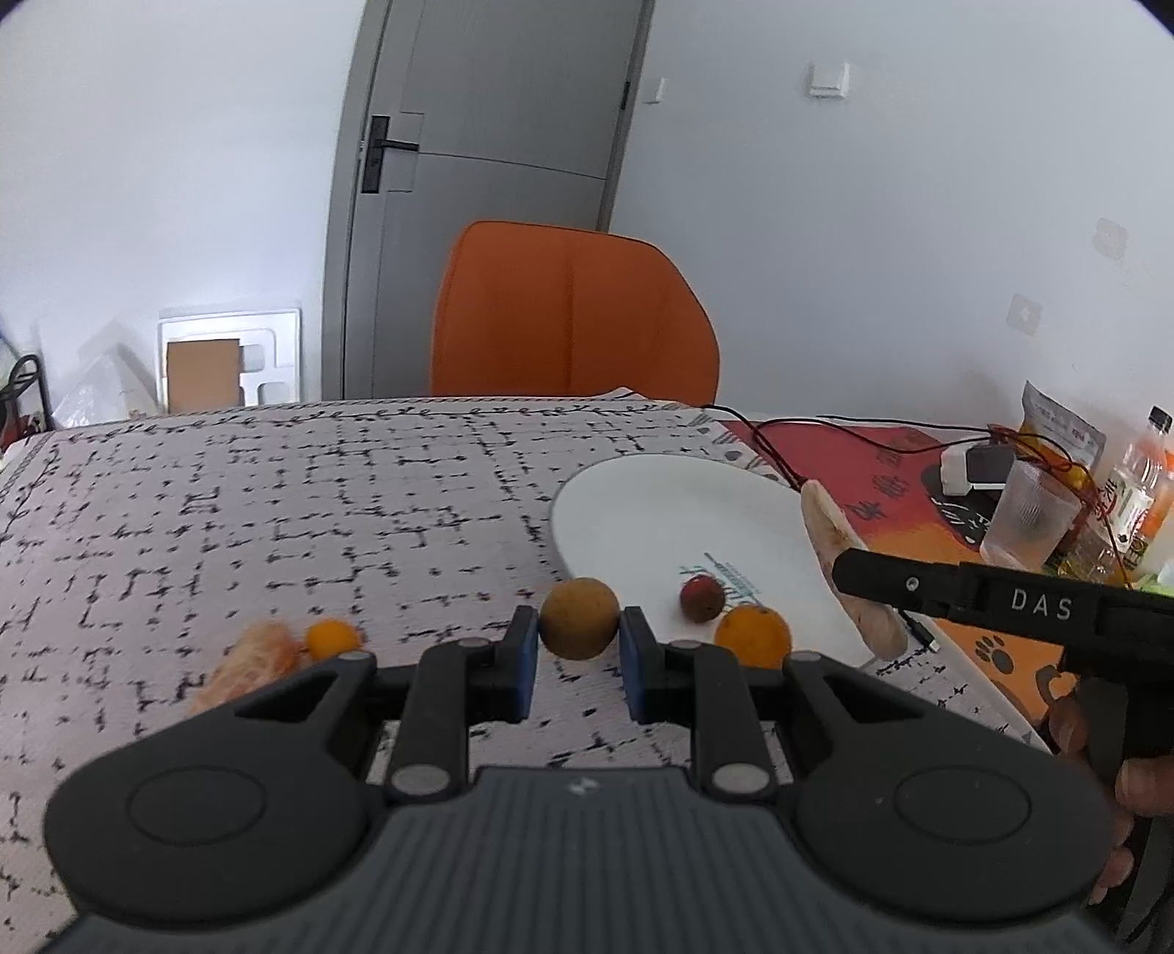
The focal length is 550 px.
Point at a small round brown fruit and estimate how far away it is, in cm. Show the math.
Position in the image: (580, 610)
Edges: (579, 578), (579, 660)
Span in pixels = 660 − 578 = 82 px
Physical span ≈ 2.1 cm
Distance = focal length × physical span / span in pixels = 550 × 2.1 / 82 = 14.1 cm
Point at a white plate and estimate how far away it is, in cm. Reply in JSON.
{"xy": [637, 521], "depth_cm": 34.2}
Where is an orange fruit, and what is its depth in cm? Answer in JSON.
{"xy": [332, 637], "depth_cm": 21.0}
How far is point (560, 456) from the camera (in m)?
0.417
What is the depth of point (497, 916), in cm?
3.9
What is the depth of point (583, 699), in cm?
23.1
